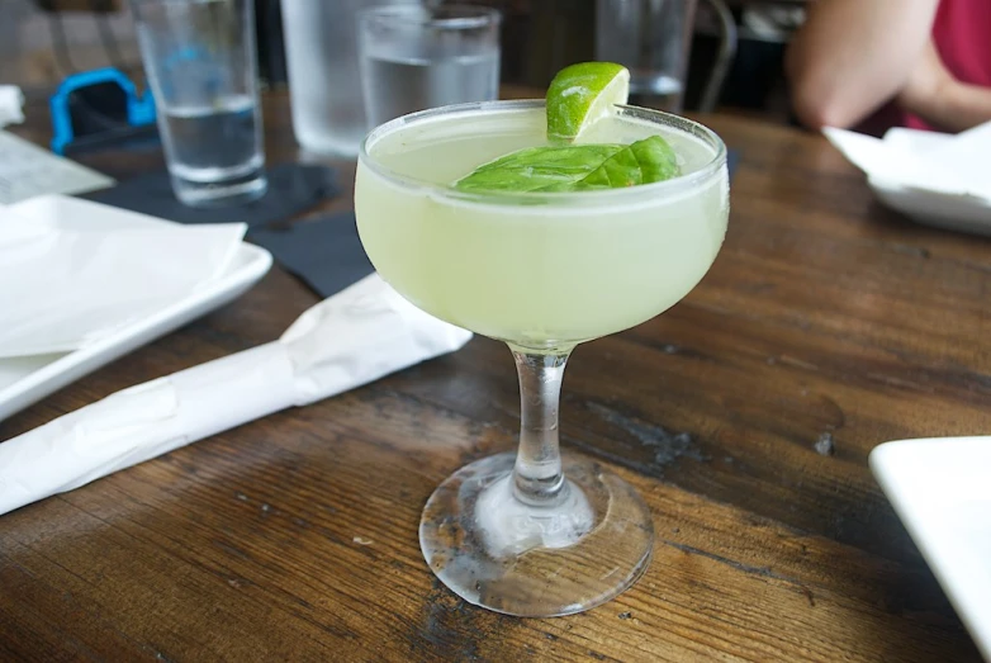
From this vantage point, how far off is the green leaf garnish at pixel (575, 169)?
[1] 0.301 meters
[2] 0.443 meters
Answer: 1
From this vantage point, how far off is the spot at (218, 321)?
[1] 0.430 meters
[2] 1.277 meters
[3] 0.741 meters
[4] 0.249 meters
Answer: 1
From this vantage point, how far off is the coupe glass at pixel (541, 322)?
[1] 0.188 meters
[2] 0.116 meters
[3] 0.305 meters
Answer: 3
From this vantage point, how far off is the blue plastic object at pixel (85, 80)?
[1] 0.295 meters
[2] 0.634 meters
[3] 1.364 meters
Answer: 2
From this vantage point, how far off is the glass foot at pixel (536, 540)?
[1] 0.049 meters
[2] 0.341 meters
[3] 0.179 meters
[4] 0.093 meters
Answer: 2
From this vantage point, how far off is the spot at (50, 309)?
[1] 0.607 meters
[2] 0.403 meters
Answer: 2
